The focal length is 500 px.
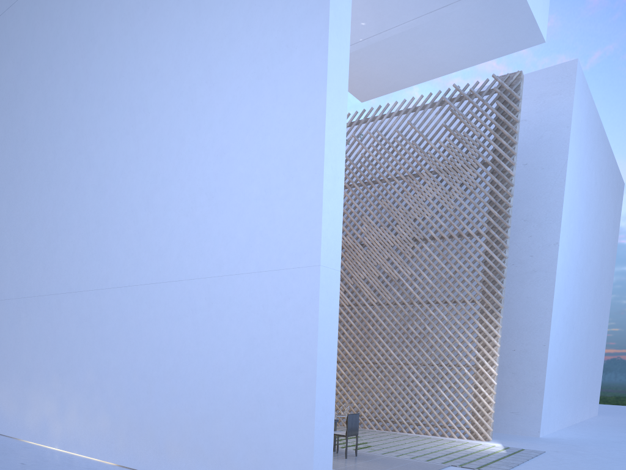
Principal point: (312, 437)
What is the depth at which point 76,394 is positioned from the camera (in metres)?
4.34

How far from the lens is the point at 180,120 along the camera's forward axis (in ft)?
10.6

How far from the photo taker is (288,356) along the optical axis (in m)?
2.87

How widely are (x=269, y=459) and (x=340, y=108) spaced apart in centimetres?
196

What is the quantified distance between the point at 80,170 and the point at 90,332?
49.6 inches

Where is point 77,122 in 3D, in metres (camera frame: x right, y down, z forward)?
(-1.84, -2.46, 3.93)

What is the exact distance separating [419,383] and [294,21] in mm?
4405

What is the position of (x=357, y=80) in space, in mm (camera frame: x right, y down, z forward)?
(487, -3916, 5524)

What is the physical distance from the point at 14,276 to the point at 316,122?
11.9 ft

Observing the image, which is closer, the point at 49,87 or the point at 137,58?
the point at 137,58

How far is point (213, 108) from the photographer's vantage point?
3048 millimetres

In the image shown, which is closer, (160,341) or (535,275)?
(160,341)

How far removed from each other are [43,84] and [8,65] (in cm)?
70

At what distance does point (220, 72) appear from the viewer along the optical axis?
2982mm

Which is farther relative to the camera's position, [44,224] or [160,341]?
[44,224]

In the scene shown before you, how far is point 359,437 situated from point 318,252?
3.57m

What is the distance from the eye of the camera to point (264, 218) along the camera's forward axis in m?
2.89

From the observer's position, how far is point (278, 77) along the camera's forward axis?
2733 mm

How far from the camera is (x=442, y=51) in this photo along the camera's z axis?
4.97m

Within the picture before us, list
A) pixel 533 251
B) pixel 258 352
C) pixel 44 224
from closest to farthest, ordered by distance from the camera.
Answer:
pixel 258 352
pixel 44 224
pixel 533 251

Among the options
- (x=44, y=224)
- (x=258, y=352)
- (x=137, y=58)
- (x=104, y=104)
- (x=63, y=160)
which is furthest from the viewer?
(x=44, y=224)

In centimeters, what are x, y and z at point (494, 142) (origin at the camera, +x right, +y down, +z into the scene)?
(210, -342, 583)

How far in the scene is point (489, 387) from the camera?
606cm
